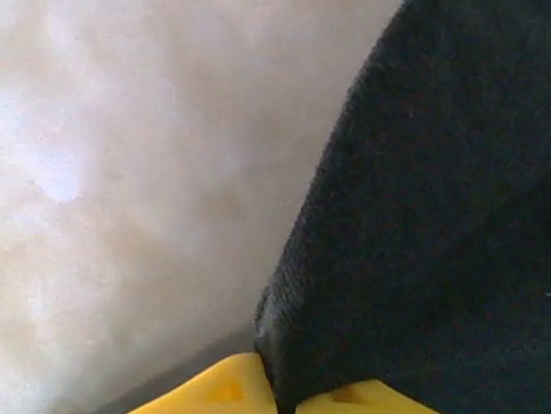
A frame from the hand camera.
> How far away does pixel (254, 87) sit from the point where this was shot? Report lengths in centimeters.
18.2 cm
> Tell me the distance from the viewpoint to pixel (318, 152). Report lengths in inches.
7.4 in
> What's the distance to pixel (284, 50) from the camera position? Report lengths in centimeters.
18.2 cm
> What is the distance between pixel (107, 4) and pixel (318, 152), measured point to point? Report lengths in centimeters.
7.0 cm
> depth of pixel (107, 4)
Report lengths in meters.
0.171 m
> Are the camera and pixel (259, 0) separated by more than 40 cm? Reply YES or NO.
NO
